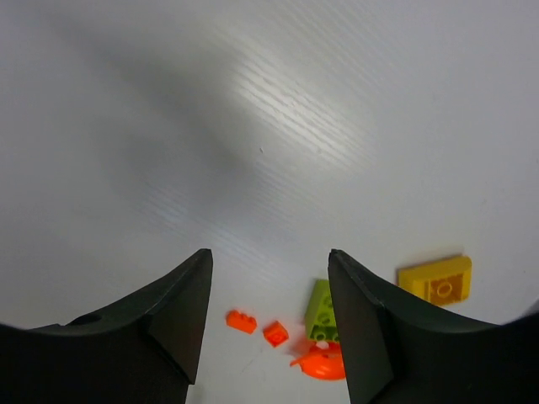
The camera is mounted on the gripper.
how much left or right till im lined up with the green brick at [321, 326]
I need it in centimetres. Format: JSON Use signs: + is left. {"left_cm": -4.0}
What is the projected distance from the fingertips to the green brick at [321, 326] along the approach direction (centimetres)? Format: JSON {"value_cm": 2.0}
